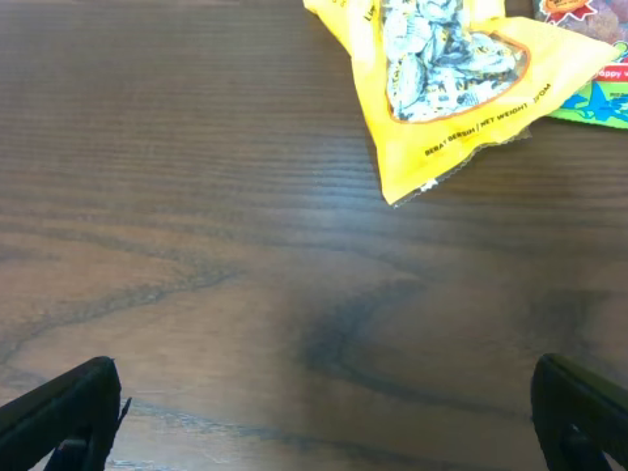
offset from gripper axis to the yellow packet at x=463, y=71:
Right by 6.3 cm, up by 5.9 cm.
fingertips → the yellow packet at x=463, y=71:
15.5 cm.
